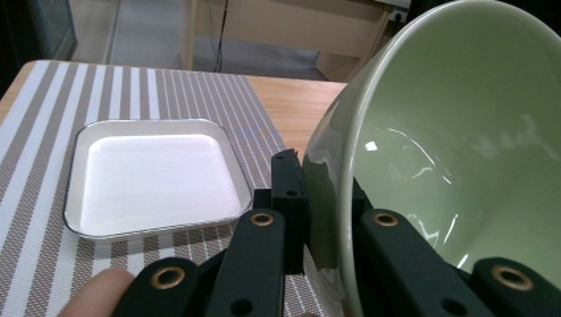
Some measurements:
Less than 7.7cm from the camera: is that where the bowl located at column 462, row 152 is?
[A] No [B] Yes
A

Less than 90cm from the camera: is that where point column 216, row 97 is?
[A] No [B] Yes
B

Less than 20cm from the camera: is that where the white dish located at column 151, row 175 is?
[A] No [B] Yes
A

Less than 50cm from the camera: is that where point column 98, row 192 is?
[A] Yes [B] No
A

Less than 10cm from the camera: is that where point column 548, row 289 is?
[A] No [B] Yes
B

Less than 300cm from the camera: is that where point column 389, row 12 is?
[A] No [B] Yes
B

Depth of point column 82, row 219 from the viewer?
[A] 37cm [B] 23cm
B

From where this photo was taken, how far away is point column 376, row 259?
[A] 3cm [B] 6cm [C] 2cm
B

